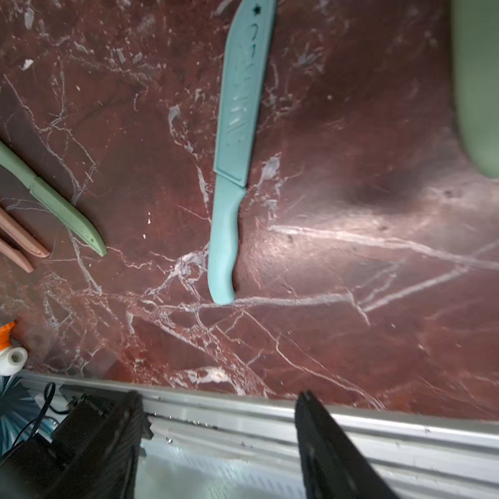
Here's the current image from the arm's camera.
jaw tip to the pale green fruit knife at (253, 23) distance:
5.6 in.
